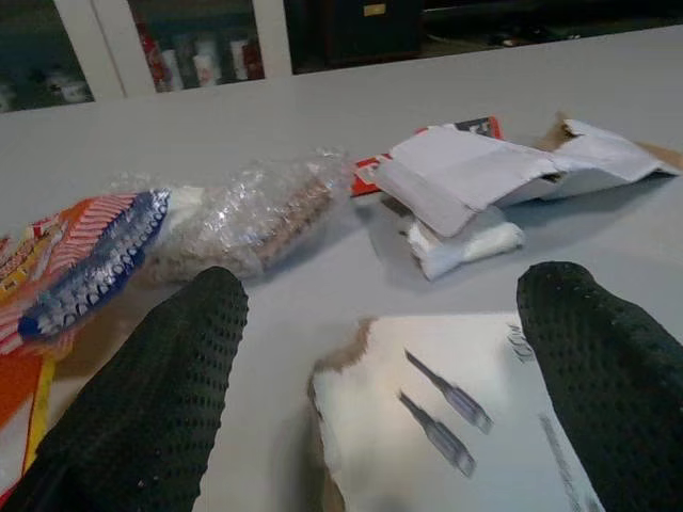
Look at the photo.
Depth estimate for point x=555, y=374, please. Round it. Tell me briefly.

3 inches or so.

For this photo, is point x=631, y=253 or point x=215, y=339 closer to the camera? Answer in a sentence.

It looks like point x=215, y=339 is nearer.

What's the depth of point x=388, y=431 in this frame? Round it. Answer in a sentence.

The depth is 6 inches.

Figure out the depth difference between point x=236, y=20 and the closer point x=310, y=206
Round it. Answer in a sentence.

Point x=236, y=20 sits 25 inches further back.

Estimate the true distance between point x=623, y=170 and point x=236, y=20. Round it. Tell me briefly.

Straight line: 33 inches.

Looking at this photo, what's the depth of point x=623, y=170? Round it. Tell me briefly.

Roughly 12 inches.

